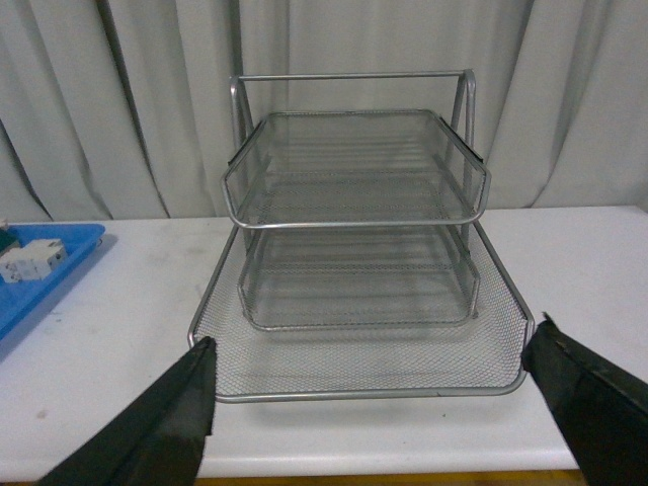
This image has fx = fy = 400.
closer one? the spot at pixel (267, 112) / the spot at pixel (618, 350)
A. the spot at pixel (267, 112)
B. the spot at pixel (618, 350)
B.

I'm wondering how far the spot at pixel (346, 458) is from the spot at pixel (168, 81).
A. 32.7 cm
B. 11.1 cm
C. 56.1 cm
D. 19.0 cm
C.

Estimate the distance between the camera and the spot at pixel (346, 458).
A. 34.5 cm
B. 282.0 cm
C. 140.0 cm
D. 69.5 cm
A.

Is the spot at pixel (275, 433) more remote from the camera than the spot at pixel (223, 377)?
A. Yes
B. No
A.

